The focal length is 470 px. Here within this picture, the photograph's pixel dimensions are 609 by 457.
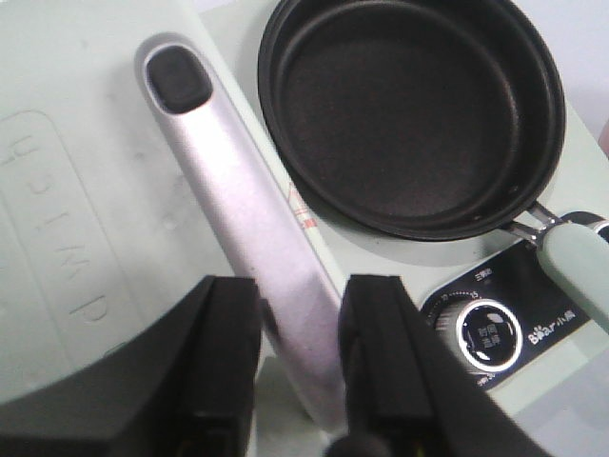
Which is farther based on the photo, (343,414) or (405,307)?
(343,414)

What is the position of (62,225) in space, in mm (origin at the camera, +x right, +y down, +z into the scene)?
(-84, 6, 163)

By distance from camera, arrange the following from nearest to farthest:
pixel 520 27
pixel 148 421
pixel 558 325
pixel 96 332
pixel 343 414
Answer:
pixel 148 421, pixel 343 414, pixel 96 332, pixel 558 325, pixel 520 27

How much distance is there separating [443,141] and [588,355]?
133 millimetres

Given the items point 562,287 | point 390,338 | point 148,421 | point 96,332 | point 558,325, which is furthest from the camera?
point 558,325

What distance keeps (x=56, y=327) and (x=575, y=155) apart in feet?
0.902

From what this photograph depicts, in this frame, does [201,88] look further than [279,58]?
No

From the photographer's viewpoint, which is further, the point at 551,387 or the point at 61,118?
the point at 551,387

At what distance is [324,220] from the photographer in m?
0.235

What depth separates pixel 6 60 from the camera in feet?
0.576

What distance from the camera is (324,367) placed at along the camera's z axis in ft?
0.402

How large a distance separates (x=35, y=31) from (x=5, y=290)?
0.317 feet

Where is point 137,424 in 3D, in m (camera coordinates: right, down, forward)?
(-0.022, 0.029, 0.063)

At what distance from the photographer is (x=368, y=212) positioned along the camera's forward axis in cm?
23.1

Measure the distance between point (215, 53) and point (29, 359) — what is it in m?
0.125

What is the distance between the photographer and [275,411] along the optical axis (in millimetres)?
153

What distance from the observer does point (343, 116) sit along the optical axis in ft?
0.845

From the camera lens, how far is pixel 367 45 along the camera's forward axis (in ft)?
0.905

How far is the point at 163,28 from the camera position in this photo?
0.590ft

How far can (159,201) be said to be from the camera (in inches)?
6.51

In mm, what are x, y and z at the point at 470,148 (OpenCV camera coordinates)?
(94, -34, 265)

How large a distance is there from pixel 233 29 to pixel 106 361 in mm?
218

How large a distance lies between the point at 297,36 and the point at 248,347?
207mm
